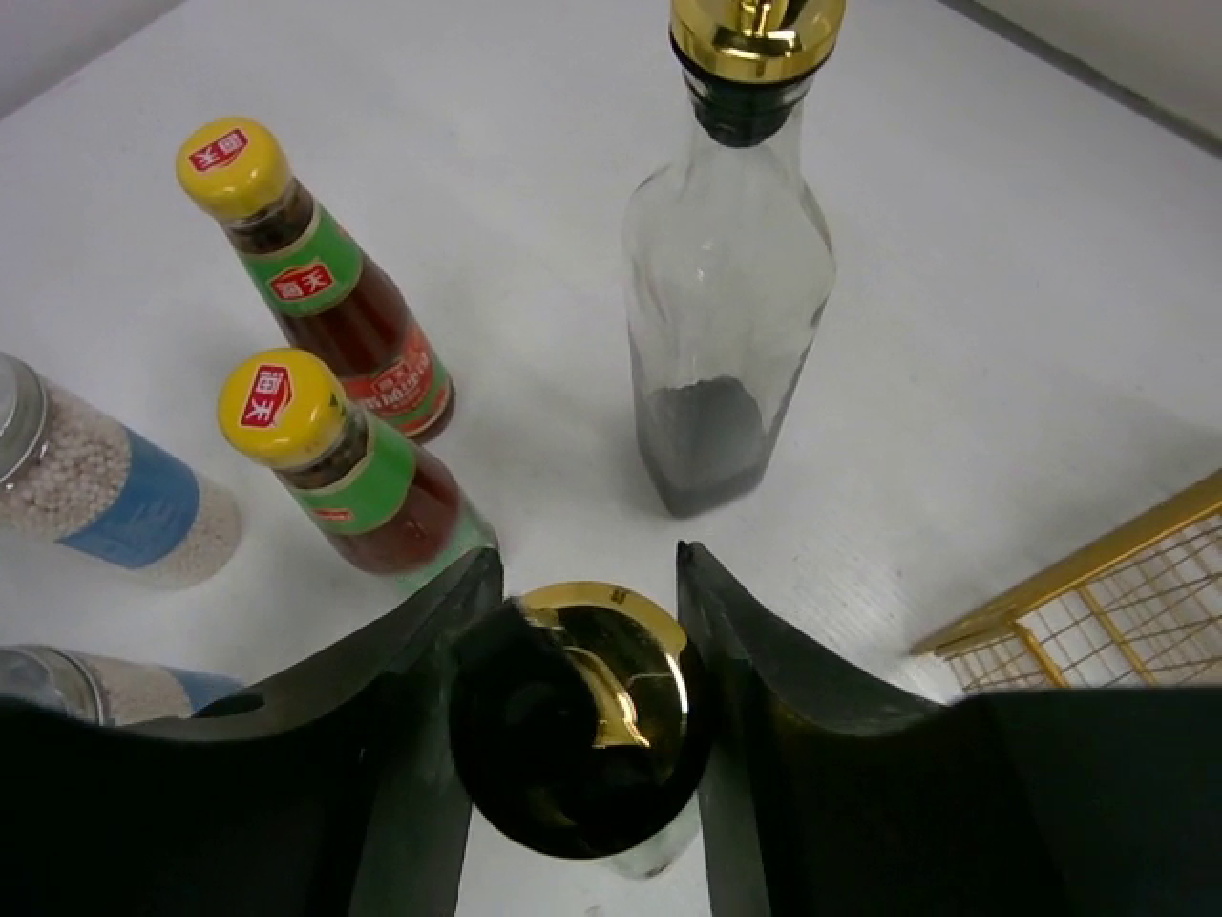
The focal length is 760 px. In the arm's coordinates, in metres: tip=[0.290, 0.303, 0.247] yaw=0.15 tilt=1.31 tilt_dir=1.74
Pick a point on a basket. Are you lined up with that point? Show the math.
Basket: pixel (1127, 612)
Where the gripper would land if it went straight down: (632, 705)
Error right in the image: about 0.229 m
Error up in the image: about 0.036 m
Image right, in the arm's axes = (cos(yaw), sin(yaw)) = (cos(0.15), sin(0.15)) = (0.989, 0.149)
Image up, in the arm's axes = (-sin(yaw), cos(yaw)) = (-0.149, 0.989)
Move = error right * image right + error up * image up = 0.229 * (0.989, 0.149) + 0.036 * (-0.149, 0.989) = (0.221, 0.070) m
Goal = tip + move = (0.290, 0.303) + (0.221, 0.070) = (0.511, 0.373) m
Length of the move = sqrt(0.221^2 + 0.070^2) = 0.232 m
Lined up (within 0.02 m)? 0.232 >= 0.02, so no
